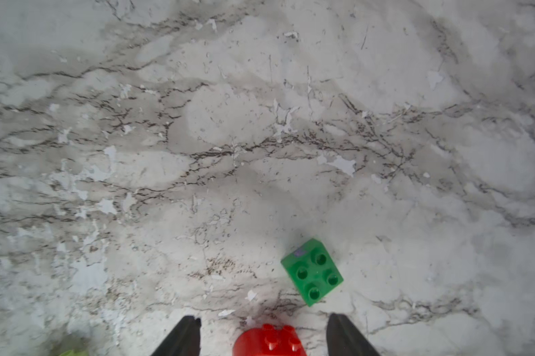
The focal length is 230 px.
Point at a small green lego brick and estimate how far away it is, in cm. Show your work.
Pixel: (309, 265)
Edge pixels: (294, 283), (331, 259)
Size in pixels = √((331 − 294)² + (283 − 259)²) = 44 px
Real size ≈ 3.1 cm
Depth = focal length × real size / size in pixels = 230 × 3.1 / 44 = 16.2 cm
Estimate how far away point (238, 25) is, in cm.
17.5
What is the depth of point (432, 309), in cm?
19.6
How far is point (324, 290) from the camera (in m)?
0.16
